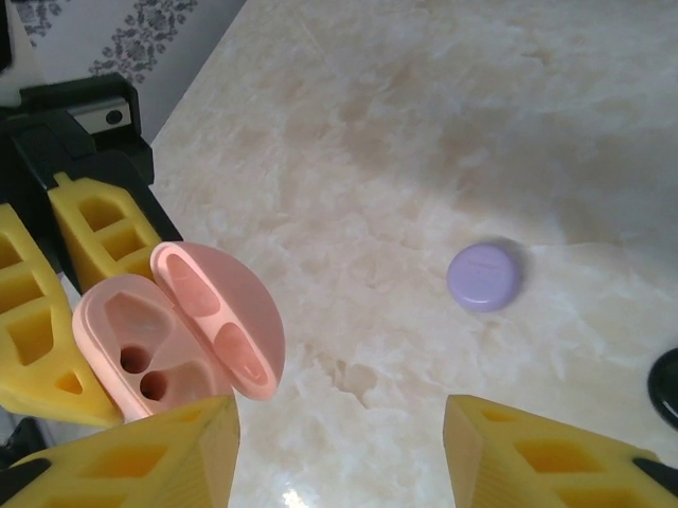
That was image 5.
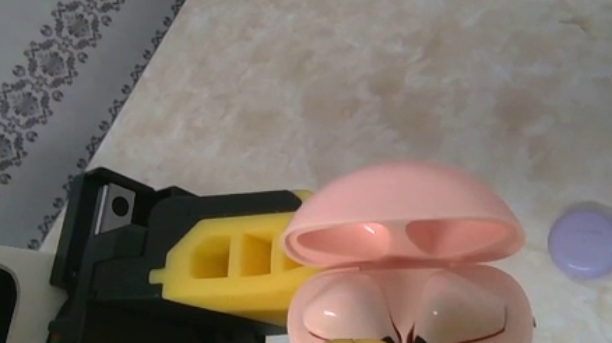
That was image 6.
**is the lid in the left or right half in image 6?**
right

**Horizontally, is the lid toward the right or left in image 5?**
left

